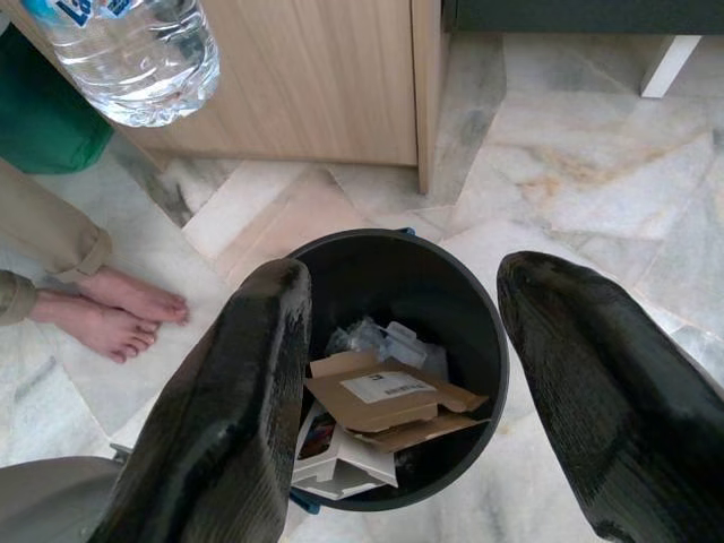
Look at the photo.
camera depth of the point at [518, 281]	9.0 cm
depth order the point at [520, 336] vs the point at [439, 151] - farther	the point at [439, 151]
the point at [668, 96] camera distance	83.0 cm
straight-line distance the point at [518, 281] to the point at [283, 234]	81.1 cm
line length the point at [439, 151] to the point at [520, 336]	83.2 cm
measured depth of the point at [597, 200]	77.5 cm
